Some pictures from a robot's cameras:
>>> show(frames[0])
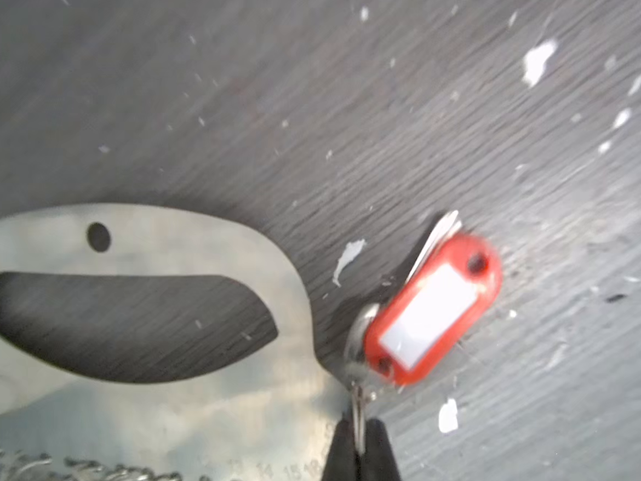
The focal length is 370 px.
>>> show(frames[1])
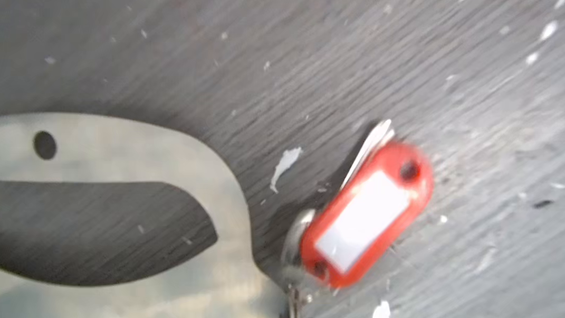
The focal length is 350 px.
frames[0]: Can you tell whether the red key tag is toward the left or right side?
right
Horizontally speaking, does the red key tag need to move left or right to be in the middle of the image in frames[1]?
left
